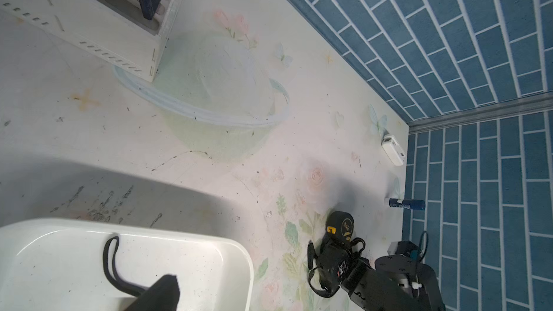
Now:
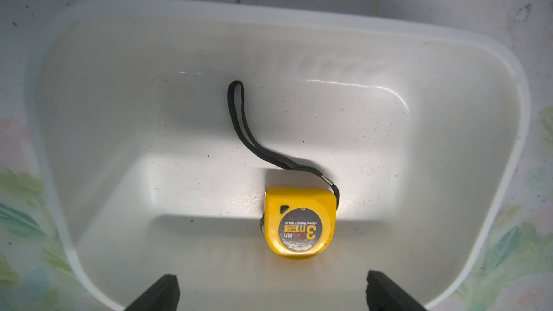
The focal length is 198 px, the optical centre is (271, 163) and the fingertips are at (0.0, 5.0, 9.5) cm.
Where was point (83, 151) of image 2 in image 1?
out of view
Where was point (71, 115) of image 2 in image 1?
out of view
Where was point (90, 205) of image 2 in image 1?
out of view
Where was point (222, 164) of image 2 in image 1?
[81, 296]
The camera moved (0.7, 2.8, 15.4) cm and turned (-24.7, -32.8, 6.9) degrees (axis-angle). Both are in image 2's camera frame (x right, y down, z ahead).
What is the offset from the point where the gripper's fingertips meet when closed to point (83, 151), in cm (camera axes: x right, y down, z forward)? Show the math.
Match in image 1: out of view, so can't triangulate
Depth by eye ≈ 10.8 cm
Right of the camera = (x - centre x) × depth / focal length = (83 - 271) × 10.8 / 198 = -10.3 cm
Down from the camera = (y - centre y) × depth / focal length = (151 - 163) × 10.8 / 198 = -0.7 cm
Offset = (right, down, depth) - fingertips = (-10.3, -0.7, 10.8) - (0.0, 5.0, 9.5) = (-10.3, -5.7, 1.3) cm
Would closing now pinch that exact spot? no
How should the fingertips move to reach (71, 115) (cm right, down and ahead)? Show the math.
Match in image 1: out of view, so can't triangulate
Depth by eye ≈ 9.9 cm
Right of the camera = (x - centre x) × depth / focal length = (71 - 271) × 9.9 / 198 = -10.0 cm
Down from the camera = (y - centre y) × depth / focal length = (115 - 163) × 9.9 / 198 = -2.4 cm
Offset = (right, down, depth) - fingertips = (-10.0, -2.4, 9.9) - (0.0, 5.0, 9.5) = (-10.0, -7.4, 0.4) cm
Would closing now pinch that exact spot? no
